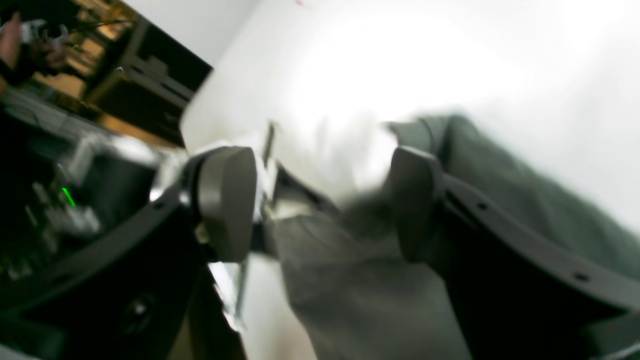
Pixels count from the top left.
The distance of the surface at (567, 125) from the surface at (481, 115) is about 6.0 centimeters.
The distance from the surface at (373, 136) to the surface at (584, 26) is 19.3 centimeters.
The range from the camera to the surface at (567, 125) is 20.0 centimeters.
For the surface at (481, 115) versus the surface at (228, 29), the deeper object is the surface at (228, 29).
